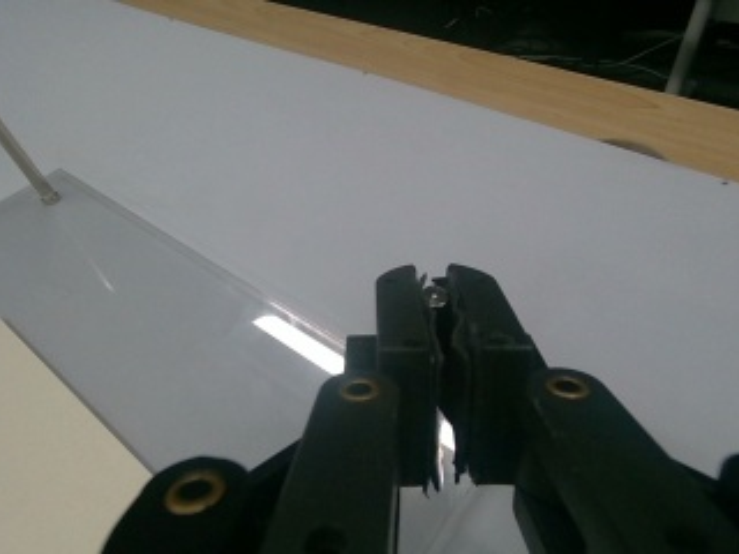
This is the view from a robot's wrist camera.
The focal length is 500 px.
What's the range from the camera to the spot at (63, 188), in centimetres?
around 25.3 centimetres
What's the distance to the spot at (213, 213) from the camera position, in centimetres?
around 22.8 centimetres
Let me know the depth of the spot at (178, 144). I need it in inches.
around 10.7 inches
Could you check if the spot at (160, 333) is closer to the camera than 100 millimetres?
no
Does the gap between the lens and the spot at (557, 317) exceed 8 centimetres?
yes
